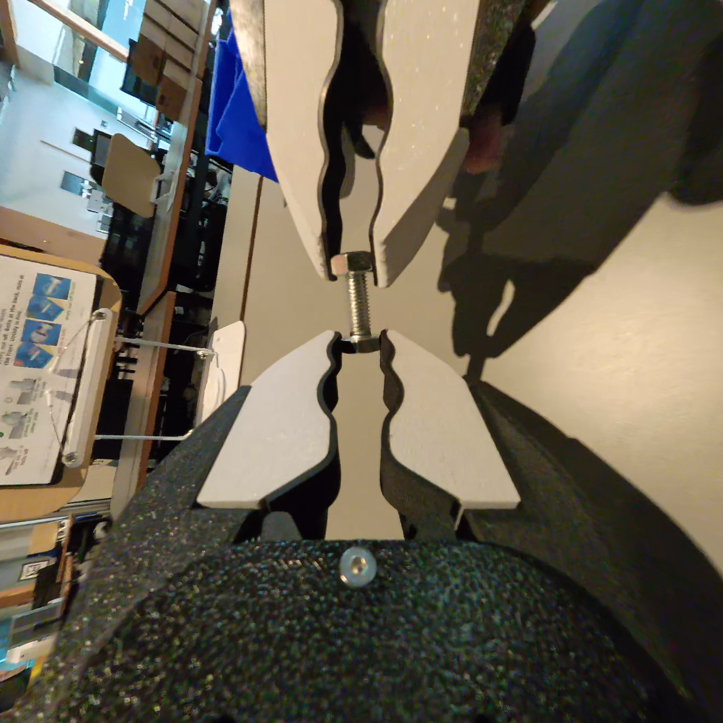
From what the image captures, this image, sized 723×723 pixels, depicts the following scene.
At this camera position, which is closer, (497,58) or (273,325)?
(497,58)

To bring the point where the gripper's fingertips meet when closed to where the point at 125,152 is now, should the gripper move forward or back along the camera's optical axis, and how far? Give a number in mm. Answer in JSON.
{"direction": "forward", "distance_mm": 1373}

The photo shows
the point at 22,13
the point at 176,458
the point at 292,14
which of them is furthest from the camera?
the point at 22,13

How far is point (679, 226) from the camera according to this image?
0.121 metres

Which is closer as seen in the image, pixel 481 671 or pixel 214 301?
pixel 481 671

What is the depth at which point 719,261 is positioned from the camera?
0.367 ft

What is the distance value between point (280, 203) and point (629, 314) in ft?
1.402

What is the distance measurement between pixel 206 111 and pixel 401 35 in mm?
2381

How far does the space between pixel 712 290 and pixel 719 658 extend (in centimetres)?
12.4

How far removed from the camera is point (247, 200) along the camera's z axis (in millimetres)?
538

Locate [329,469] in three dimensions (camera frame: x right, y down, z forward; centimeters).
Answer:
(-0.7, 2.5, 7.1)

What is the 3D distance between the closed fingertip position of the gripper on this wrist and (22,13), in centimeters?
870.1

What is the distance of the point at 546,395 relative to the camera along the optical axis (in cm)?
14.6

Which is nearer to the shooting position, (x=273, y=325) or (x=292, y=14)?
(x=292, y=14)

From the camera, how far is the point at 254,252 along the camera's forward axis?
472 millimetres

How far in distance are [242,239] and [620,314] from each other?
0.547 metres

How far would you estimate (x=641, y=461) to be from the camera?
0.388 ft

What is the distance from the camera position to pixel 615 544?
120 mm

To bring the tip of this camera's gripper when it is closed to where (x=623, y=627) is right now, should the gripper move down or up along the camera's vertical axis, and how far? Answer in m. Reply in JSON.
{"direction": "down", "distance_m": 0.051}

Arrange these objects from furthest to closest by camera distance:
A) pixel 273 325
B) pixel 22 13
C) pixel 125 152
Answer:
pixel 22 13
pixel 125 152
pixel 273 325

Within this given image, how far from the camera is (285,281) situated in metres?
0.379

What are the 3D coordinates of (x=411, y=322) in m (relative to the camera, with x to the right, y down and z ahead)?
(0.036, -0.028, 0.217)

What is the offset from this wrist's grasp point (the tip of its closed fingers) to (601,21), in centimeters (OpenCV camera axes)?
(12.3, -16.4, 1.1)

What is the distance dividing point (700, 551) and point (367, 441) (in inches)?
6.63

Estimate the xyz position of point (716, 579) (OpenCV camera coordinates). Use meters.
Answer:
(0.118, 0.072, 0.101)

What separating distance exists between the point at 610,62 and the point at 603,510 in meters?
0.211

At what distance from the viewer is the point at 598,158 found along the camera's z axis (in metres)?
0.146
